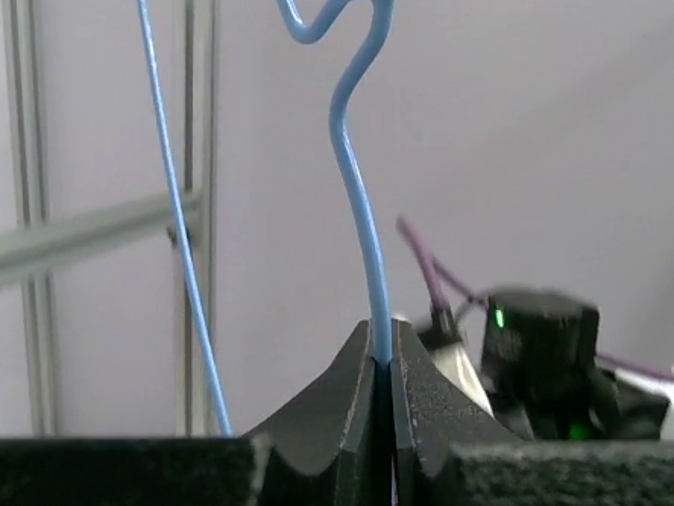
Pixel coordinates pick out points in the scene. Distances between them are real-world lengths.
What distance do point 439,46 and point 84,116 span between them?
1.563 ft

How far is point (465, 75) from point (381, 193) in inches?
6.60

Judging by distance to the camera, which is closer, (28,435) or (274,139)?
(274,139)

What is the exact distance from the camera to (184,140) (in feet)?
2.349

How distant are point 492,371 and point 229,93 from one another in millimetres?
530

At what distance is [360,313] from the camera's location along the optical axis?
0.770 meters

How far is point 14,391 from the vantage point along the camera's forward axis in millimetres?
914

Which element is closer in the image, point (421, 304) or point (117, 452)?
point (117, 452)

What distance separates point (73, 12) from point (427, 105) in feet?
1.546

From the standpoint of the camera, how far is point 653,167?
639 millimetres

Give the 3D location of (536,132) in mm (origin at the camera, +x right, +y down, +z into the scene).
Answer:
(227, -137, 663)

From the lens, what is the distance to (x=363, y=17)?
0.692m

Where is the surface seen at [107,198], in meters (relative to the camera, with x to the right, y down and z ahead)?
(-0.311, -0.074, 0.840)

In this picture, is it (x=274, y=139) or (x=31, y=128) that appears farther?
(x=31, y=128)

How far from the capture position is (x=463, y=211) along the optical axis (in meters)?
0.704

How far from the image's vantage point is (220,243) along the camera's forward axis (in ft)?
2.627

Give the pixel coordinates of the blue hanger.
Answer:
[359,204]

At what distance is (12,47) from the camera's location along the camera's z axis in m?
0.798
